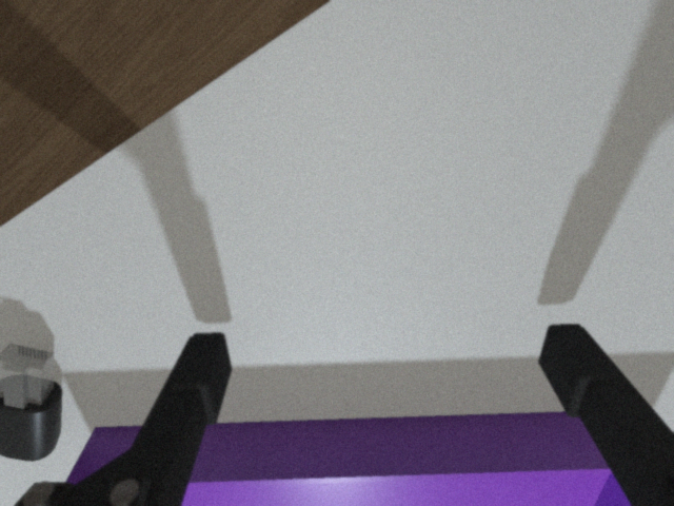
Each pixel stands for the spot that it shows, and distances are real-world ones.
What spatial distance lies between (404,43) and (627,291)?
9.0 cm

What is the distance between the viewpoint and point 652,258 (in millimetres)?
112

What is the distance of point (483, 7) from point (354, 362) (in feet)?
0.314

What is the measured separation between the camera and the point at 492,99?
0.298ft

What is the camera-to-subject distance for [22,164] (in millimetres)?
950

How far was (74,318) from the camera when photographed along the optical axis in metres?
0.119

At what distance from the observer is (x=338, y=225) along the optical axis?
10.5 centimetres

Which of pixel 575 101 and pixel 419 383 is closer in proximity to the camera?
pixel 575 101

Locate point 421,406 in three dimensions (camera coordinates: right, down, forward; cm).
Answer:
(2.8, 5.0, 13.9)

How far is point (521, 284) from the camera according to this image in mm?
115

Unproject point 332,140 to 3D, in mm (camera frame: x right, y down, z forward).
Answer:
(-1, -25, 95)

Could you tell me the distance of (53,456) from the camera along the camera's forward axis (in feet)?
0.490

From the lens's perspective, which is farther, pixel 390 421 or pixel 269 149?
pixel 390 421

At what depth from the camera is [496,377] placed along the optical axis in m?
0.133

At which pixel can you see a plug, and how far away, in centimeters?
(28, 404), 12.2 centimeters

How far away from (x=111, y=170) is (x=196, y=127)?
0.023 m

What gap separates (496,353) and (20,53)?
1.062 m
